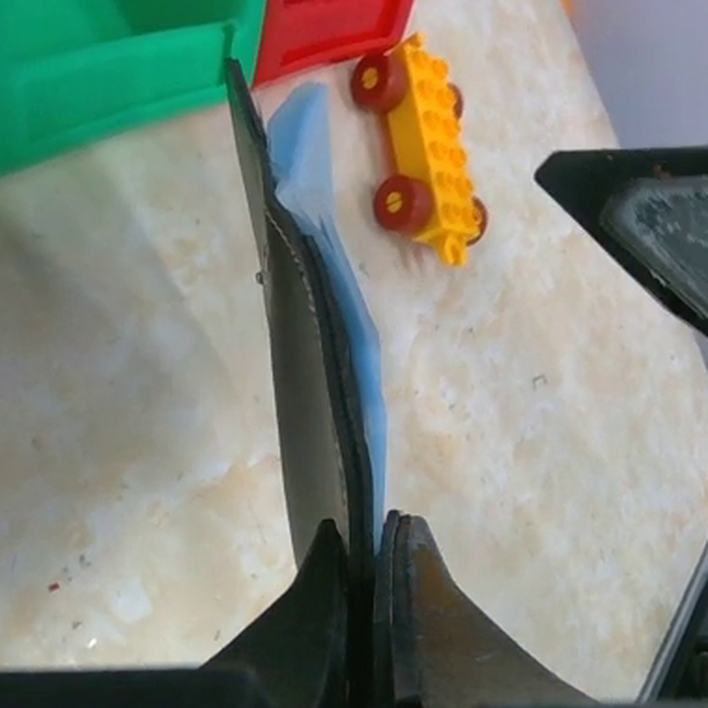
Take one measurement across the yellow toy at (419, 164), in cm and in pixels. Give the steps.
Physical span ≈ 10.3 cm
Edges: (395, 48), (439, 256)
Apparent span = √((439 - 395)² + (256 - 48)²) = 213 px
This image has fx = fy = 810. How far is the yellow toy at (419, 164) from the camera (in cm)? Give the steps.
Distance = focal length × physical span / apparent span = 810 × 10.3 / 213 = 39.2 cm
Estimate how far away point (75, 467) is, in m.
0.255
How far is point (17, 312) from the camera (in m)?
0.250
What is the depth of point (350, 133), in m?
0.394
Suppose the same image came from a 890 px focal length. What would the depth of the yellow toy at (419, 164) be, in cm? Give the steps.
Distance = focal length × physical span / apparent span = 890 × 10.3 / 213 = 43.0 cm
